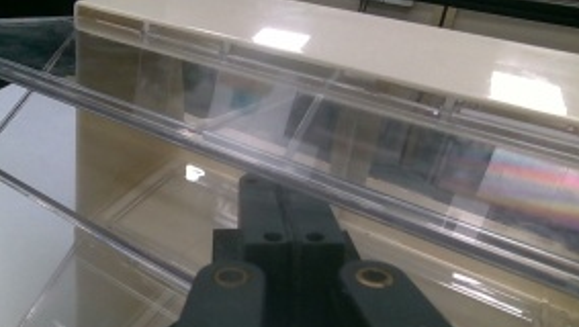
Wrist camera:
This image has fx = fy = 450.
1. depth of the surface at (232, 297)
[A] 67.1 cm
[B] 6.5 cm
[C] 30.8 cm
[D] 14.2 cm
[B] 6.5 cm
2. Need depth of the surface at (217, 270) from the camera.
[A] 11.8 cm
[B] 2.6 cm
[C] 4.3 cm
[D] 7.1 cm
[D] 7.1 cm
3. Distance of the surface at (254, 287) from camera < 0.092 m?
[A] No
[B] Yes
[B] Yes
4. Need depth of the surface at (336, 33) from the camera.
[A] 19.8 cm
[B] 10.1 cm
[A] 19.8 cm
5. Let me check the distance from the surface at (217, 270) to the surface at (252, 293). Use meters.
0.008 m
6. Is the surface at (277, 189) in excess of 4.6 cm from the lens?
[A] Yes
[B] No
[A] Yes
